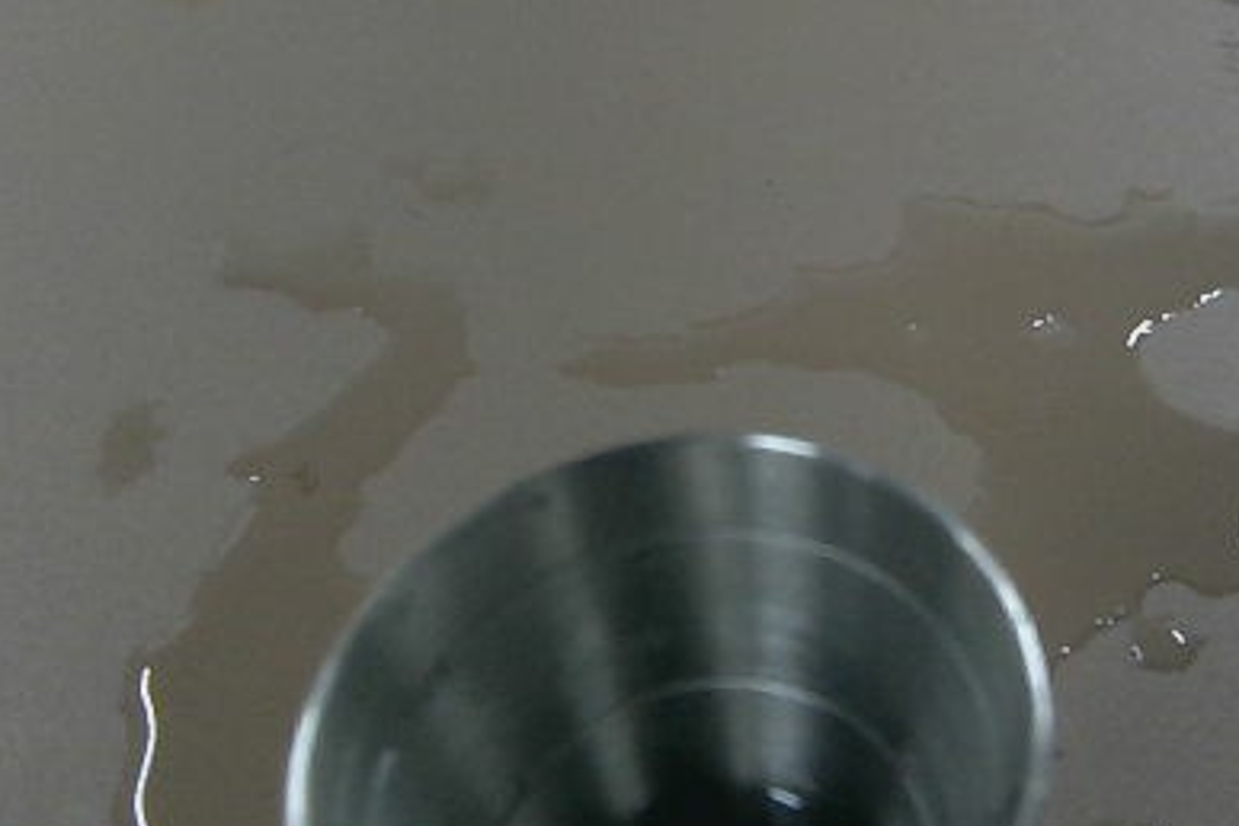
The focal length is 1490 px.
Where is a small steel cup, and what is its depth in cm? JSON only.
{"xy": [705, 702], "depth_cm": 12.3}
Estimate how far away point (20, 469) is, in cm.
27.1
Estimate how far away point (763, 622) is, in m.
0.12
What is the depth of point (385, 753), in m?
0.10
